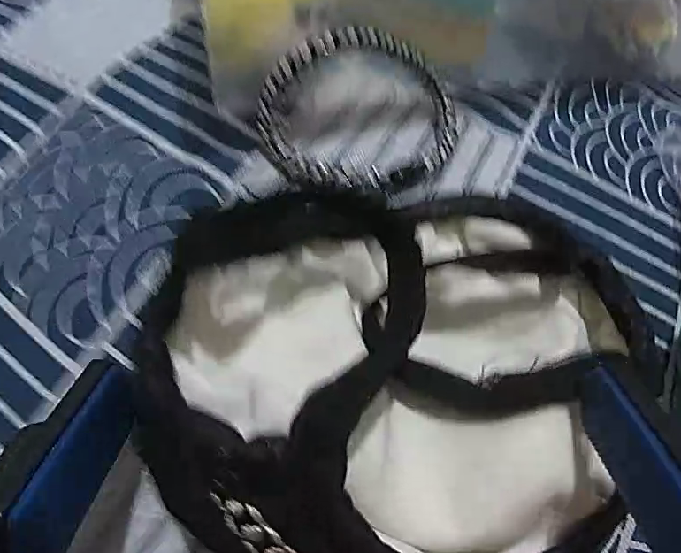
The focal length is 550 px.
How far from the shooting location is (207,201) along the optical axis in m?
0.16

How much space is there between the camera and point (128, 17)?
0.673ft

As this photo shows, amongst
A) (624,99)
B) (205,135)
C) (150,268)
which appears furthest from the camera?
(624,99)

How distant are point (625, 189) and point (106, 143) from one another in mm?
186

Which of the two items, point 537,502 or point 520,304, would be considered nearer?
point 537,502

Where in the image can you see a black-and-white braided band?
[358,109]

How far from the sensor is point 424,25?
164 millimetres

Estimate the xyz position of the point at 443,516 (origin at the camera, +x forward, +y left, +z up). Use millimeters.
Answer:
(106, -21, -51)

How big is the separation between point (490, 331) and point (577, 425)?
31 mm

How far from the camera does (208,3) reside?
0.14m

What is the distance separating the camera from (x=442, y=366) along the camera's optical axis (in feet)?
0.40

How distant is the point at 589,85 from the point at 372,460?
185 mm

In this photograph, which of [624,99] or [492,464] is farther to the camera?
[624,99]

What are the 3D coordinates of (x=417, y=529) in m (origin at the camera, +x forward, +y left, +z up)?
(0.105, -0.015, -0.053)

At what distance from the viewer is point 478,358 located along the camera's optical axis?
4.91 inches

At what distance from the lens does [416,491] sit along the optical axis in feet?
0.35

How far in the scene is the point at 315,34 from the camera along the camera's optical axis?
0.516 ft

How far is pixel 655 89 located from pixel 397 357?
0.651 ft
